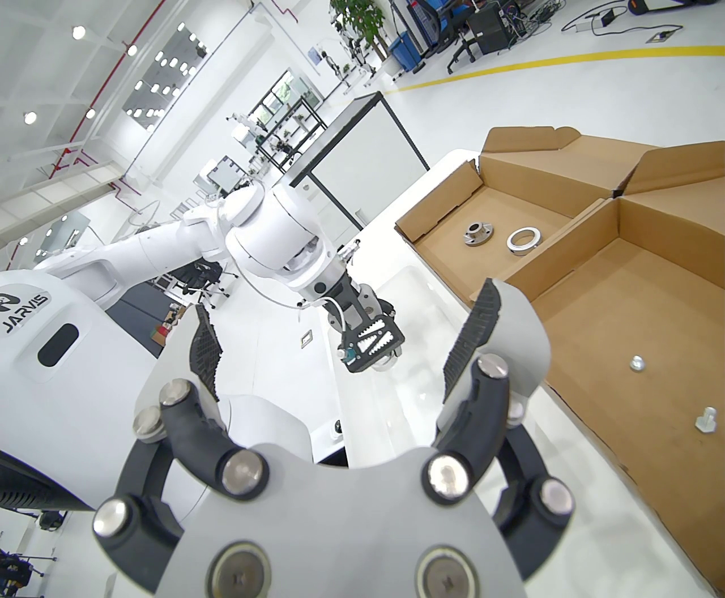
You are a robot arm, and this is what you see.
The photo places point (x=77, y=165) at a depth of 4.90 m.
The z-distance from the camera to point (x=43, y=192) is 4.22 m.
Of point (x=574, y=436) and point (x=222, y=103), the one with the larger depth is point (x=222, y=103).
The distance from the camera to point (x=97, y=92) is 4.33 m.
